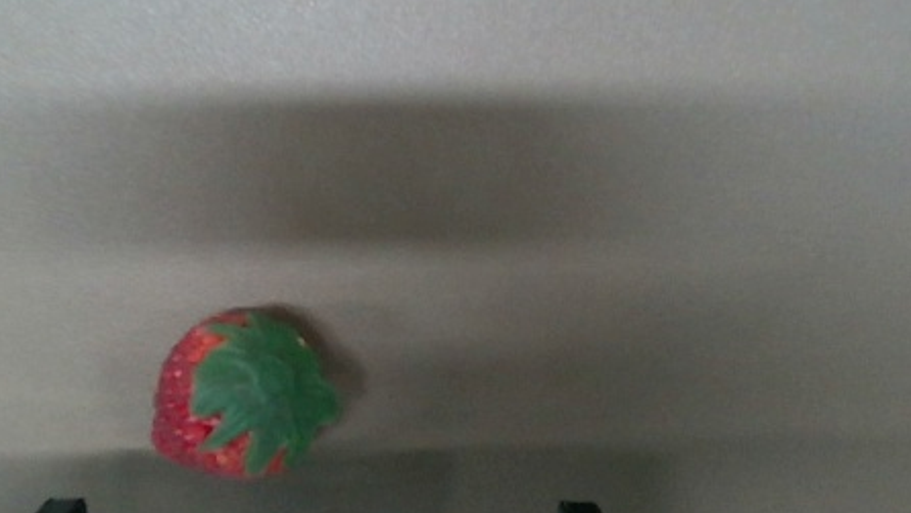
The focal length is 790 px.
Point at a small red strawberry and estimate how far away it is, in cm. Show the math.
Position in the image: (242, 395)
Endpoints: (158, 385), (337, 403)
Apparent span = sqrt((337 - 158)**2 + (403 - 385)**2) = 180 px
True span ~ 3.4 cm
Depth = focal length * true span / apparent span = 790 * 3.4 / 180 = 14.9 cm
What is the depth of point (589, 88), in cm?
15.1
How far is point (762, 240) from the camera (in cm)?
15.8
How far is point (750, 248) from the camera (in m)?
0.159
